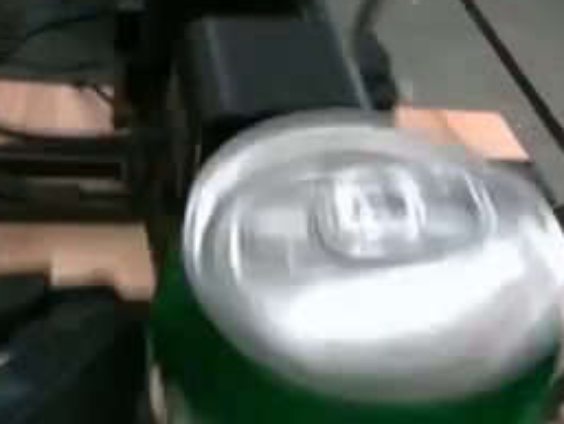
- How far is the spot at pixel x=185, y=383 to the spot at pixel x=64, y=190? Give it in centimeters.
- Just about 49.9 cm.
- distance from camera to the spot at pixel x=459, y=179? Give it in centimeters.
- About 10.4 cm from the camera.
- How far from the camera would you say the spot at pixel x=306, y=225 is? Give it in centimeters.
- Somewhere near 9.7 cm.
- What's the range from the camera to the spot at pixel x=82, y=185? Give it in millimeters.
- Somewhere near 593 mm.
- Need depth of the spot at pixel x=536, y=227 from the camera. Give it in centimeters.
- Maybe 9.9 cm.
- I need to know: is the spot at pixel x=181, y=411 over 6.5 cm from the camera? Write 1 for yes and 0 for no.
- 1
